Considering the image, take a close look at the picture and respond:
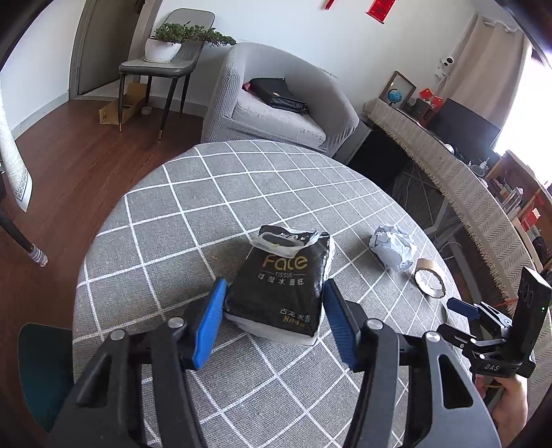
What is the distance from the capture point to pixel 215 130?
86.9 cm

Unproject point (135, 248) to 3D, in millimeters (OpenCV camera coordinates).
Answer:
(-91, 13, 117)

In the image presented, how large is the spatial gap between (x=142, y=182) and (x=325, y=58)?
1551 mm

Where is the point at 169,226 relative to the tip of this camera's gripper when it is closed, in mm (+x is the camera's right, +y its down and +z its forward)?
(-75, -36, 8)

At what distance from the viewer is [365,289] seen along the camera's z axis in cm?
17.8

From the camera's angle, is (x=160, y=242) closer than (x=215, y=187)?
Yes

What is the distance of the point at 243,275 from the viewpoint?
0.388 feet

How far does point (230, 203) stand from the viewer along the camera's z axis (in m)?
0.178

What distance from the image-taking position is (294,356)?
116 mm

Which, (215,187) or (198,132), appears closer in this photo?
(215,187)

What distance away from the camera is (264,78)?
1081 mm

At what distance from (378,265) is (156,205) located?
0.726 ft

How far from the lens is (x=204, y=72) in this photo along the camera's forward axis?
3.651 feet

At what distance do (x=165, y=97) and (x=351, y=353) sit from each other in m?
1.773

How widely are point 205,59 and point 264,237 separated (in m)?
1.525

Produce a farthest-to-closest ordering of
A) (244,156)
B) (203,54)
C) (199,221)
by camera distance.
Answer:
(203,54), (244,156), (199,221)

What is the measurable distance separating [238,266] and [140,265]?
2.62 inches

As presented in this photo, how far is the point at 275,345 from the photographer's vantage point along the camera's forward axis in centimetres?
11.7

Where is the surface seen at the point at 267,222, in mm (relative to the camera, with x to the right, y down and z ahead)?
(-5, -5, 182)

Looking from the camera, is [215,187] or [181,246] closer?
[181,246]

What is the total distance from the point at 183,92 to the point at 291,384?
160.2 centimetres

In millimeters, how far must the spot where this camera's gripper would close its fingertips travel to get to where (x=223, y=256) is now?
41

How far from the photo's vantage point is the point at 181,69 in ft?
2.622

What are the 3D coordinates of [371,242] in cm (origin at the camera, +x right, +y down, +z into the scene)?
(10.2, 1.4, 20.8)

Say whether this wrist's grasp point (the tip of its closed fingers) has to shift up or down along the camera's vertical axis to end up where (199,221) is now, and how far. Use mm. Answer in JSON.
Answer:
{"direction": "up", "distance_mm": 40}

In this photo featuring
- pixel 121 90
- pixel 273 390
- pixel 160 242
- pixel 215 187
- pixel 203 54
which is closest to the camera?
pixel 273 390

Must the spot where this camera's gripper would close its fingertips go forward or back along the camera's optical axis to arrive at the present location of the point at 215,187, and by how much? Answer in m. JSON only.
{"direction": "forward", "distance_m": 0.052}
